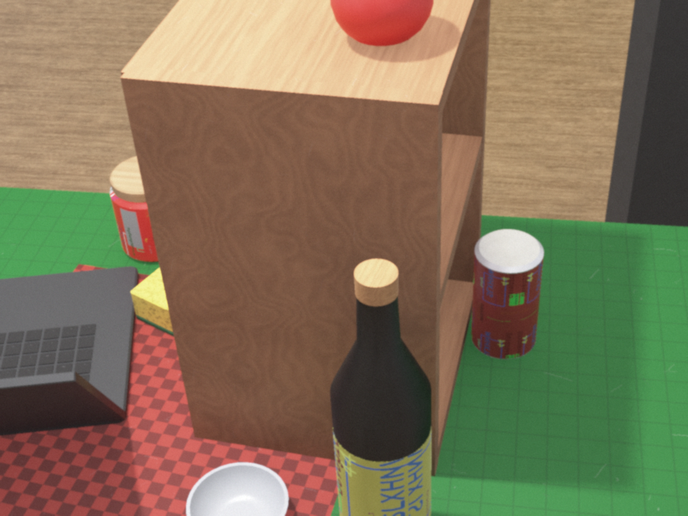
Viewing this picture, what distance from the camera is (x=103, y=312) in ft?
3.714

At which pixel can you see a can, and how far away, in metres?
(506, 293), 1.003 metres

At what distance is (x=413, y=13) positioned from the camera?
29.10 inches

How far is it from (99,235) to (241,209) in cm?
49.9

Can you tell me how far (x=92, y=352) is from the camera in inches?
42.65

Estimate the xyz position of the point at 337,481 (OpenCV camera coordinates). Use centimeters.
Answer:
(-0.5, 17.8, 83.5)

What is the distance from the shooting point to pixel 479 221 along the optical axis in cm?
108.5

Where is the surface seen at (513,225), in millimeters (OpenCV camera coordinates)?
(199, -38, 1235)

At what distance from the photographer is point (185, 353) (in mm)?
930

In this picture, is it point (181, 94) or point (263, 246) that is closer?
point (181, 94)

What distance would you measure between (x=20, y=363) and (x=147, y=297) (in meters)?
0.145

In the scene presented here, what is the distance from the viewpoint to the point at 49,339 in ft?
3.617

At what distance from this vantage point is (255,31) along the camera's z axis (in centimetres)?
80.6

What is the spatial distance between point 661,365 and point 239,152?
514 mm

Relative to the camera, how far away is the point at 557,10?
3.714 meters

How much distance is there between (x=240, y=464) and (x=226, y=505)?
3.7 cm

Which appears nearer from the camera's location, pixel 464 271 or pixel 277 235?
pixel 277 235

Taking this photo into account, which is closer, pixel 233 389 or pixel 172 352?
pixel 233 389
